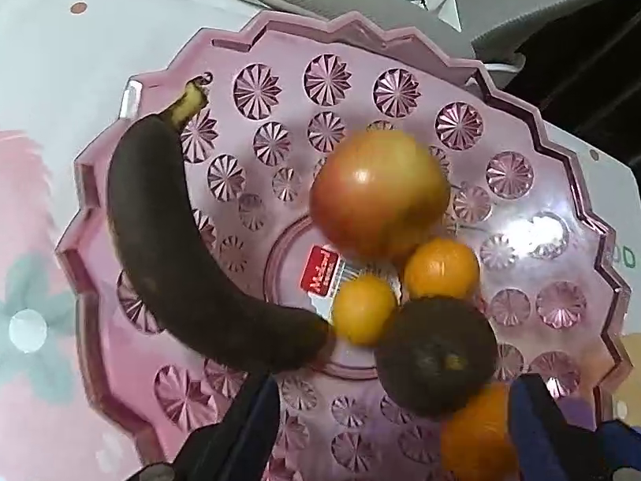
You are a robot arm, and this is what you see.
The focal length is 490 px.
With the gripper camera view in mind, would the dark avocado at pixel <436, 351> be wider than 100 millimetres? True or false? False.
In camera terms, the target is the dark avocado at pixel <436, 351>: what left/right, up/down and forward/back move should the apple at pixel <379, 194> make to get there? 22 millimetres right; 65 millimetres down; 41 millimetres back.
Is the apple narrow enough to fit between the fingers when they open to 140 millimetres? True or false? True.
